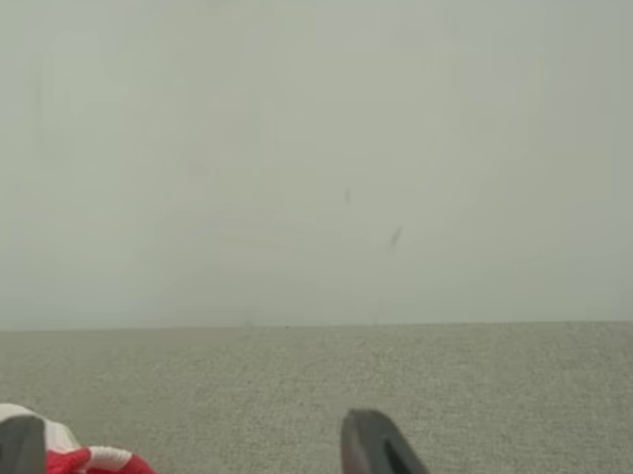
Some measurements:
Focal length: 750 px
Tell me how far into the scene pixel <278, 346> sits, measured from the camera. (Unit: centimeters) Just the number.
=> 39.5
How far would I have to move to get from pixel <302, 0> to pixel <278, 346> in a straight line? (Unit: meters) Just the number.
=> 0.241
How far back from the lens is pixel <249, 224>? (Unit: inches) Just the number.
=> 22.5
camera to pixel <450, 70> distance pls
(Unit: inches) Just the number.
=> 20.5
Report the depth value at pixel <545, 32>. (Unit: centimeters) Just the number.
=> 50.6
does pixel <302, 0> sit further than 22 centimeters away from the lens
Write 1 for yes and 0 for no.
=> 1
